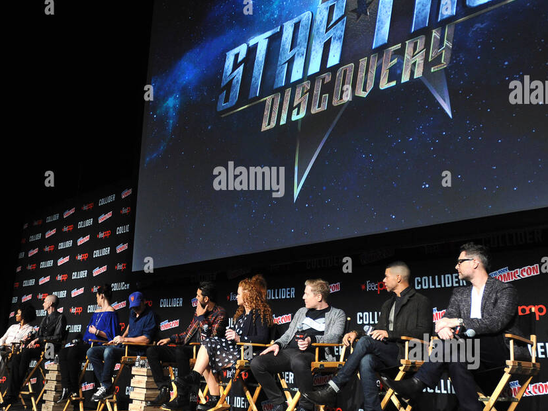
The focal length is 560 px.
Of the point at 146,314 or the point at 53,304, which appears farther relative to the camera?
the point at 53,304

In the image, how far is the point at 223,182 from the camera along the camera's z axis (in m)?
5.69

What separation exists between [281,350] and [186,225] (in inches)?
90.5

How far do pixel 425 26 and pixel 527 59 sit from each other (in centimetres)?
89

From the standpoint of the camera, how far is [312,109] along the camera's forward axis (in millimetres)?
4931

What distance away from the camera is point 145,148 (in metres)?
6.97

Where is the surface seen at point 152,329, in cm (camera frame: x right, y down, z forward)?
(-123, 126, 557)

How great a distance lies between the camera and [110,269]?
791 cm

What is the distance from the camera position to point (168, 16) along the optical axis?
23.5 ft

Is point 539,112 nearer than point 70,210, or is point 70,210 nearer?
point 539,112

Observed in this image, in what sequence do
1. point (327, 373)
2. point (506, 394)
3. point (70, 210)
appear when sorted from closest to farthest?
point (506, 394) → point (327, 373) → point (70, 210)

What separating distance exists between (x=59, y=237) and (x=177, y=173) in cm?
423

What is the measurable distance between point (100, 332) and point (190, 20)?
3.81 m

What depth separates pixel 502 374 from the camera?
317 centimetres

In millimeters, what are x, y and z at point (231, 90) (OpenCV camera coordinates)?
(-448, -1214, 5872)

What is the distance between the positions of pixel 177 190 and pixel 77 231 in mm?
3571

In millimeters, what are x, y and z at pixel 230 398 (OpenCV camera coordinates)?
(-424, 1871, 5364)

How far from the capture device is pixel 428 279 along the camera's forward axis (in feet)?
13.3

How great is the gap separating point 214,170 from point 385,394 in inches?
121

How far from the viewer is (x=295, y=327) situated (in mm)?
4297

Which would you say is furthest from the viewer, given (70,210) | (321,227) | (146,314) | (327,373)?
(70,210)

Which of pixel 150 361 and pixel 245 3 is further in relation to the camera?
pixel 245 3

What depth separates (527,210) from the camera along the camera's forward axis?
334 cm
